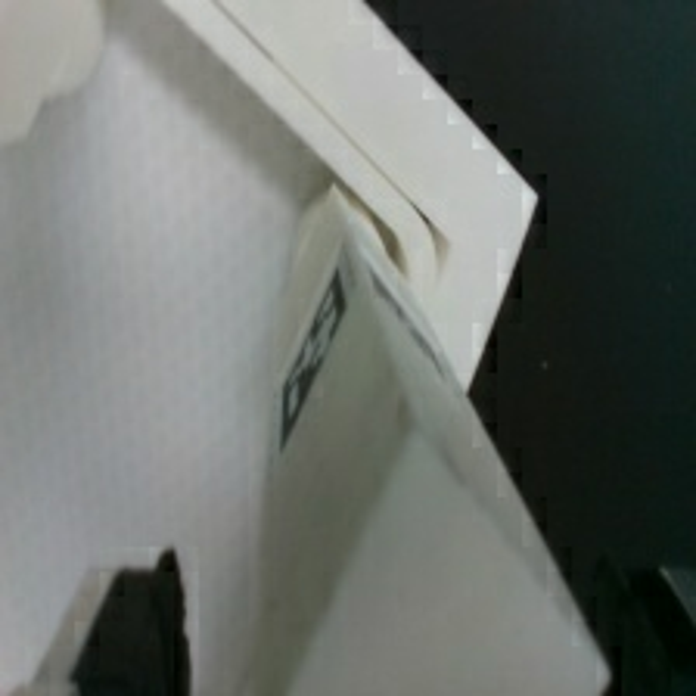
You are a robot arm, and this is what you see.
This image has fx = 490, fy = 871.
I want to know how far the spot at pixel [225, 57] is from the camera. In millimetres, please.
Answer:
138 millimetres
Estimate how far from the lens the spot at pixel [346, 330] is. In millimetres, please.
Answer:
84 millimetres
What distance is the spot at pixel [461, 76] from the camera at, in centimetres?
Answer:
17.4 centimetres
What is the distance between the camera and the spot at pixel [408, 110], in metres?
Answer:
0.146 metres
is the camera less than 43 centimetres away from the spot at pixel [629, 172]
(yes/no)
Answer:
Yes
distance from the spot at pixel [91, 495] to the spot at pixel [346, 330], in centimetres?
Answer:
14.4 centimetres
